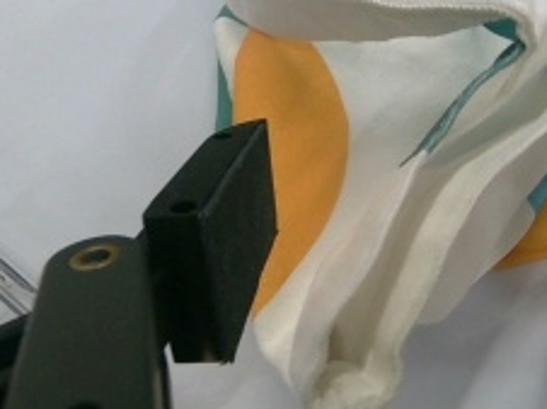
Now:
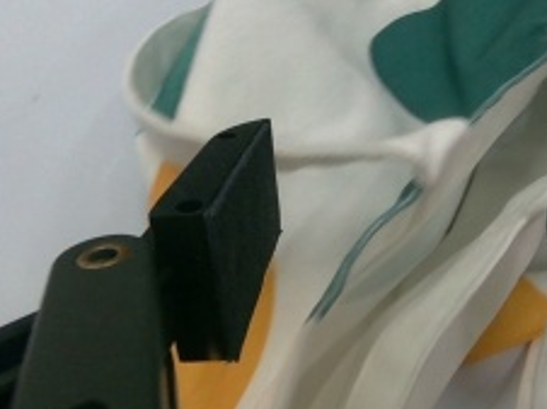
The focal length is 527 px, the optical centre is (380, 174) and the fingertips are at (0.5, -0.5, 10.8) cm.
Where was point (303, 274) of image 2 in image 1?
[377, 151]
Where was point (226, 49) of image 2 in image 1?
out of view
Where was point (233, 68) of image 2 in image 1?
out of view
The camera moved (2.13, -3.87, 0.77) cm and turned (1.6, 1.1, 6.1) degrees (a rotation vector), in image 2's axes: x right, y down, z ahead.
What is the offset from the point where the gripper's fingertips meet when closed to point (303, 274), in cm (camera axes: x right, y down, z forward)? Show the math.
Same point in image 1: (377, 151)
Lens distortion: small
Corrected for the turn = (377, 151) rotated by (-1.6, -1.1, -6.1) degrees = (365, 167)
Shift in y = 167 − 274 = -107 px
Pixels from centre = 167 − 174 = -7 px
Depth = (focal length × move down − pixels from centre × move ahead) ÷ shift = (527 × (-3.87) − (-7) × 0.77) ÷ (-107) = (-2039.49 − (-5.39)) ÷ (-107) = -2034.1 ÷ (-107) = 19.0 cm
Right of the camera = (x − centre x) × depth ÷ focal length = (303 − 380) × 19.0 ÷ 527 = -2.8 cm
Down from the camera = (y − centre y) × depth ÷ focal length = (274 − 174) × 19.0 ÷ 527 = 3.6 cm
Offset = (right, down, depth) − fingertips = (-2.8, 3.6, 19.0) − (0.5, -0.5, 10.8) = (-3.3, 4.1, 8.2) cm
Would closing now pinch that exact spot? no
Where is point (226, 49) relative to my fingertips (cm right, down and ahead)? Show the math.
Same point in image 1: out of view, so can't triangulate
Estimated depth ≈ 20.7 cm
Right of the camera = (x − centre x) × depth ÷ focal length = (226 − 380) × 20.7 ÷ 527 = -6.0 cm
Down from the camera = (y − centre y) × depth ÷ focal length = (49 − 174) × 20.7 ÷ 527 = -4.9 cm
Offset = (right, down, depth) − fingertips = (-6.0, -4.9, 20.7) − (0.5, -0.5, 10.8) = (-6.5, -4.4, 9.9) cm
Would closing now pinch that exact spot? no
